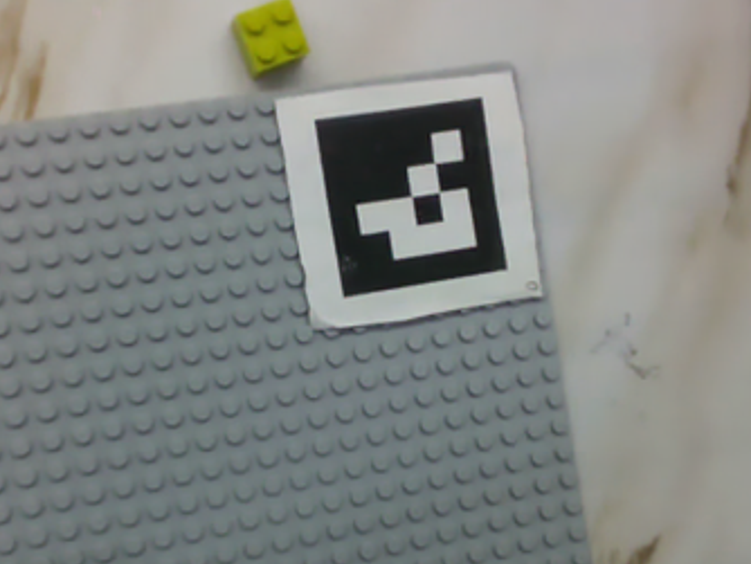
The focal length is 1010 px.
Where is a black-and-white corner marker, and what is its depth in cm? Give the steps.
Position in the image: (405, 160)
Opposite edges: (393, 83), (430, 314)
Size in pixels = sqrt((430 - 393)^2 + (314 - 83)^2) = 234 px
Physical size: about 6.6 cm
Depth = focal length * physical size / size in pixels = 1010 * 6.6 / 234 = 28.5 cm
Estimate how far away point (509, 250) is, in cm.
29.6
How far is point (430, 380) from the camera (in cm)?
29.4
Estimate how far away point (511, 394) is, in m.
0.299
